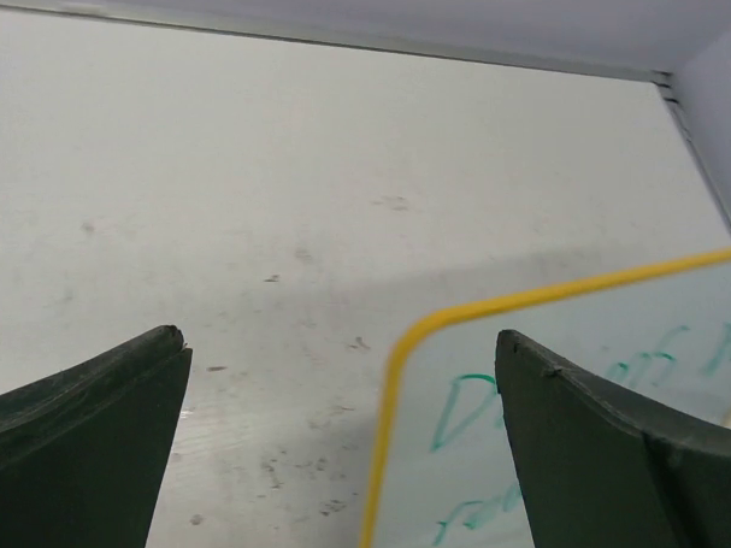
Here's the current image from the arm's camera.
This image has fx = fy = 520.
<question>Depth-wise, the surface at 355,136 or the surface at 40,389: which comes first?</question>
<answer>Weighing the surface at 355,136 against the surface at 40,389 for camera distance, the nearer is the surface at 40,389.</answer>
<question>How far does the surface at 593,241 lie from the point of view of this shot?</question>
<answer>The surface at 593,241 is at a depth of 62.4 centimeters.</answer>
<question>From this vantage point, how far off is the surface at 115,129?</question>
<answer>Along the camera's viewing axis, the surface at 115,129 is 46.1 centimeters out.</answer>
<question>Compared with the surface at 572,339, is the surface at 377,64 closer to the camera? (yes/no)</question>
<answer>No.</answer>
